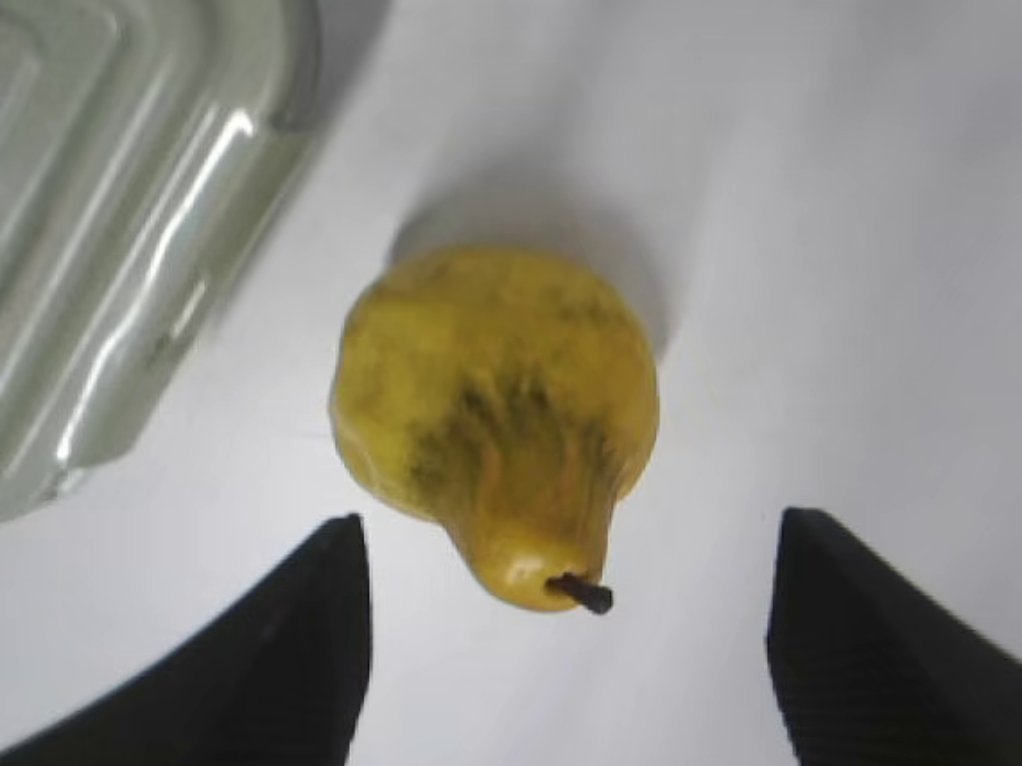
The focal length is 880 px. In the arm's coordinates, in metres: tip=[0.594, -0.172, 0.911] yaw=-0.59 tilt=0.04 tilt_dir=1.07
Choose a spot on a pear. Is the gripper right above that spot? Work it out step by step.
Pear: pixel (492, 413)
Going straight down, the gripper lands at: (564, 409)
Gap right in the picture ≈ -0.014 m
Gap up in the picture ≈ 0.000 m
Picture right, in the arm's axes = (cos(yaw), sin(yaw)) = (cos(-0.59), sin(-0.59)) = (0.831, -0.556)
Picture up, in the arm's axes = (-sin(yaw), cos(yaw)) = (0.556, 0.831)
Move = gap right · picture right + gap up · picture up = -0.014 · (0.831, -0.556) + 0.000 · (0.556, 0.831) = (-0.012, 0.008) m
Goal = tip + move = (0.594, -0.172) + (-0.012, 0.008) = (0.582, -0.164) m
Length of the move = √((-0.012)² + 0.008²) = 0.014 m
Lined up (within 0.02 m)? 0.014 < 0.02, so yes
